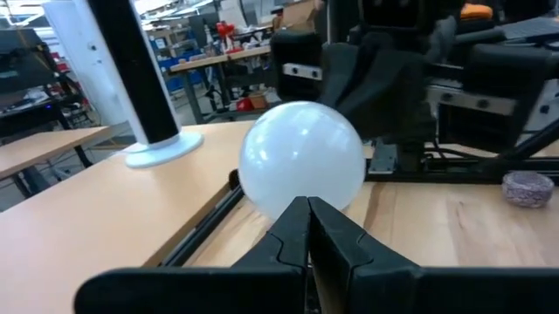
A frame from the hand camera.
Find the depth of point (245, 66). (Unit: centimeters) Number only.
287.4
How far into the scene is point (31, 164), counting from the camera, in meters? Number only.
1.249
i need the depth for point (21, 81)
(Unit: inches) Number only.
79.3
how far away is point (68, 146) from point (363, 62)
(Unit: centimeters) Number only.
163.5
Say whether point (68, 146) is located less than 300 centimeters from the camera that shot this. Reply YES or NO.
YES.
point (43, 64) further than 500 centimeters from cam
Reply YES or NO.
NO.
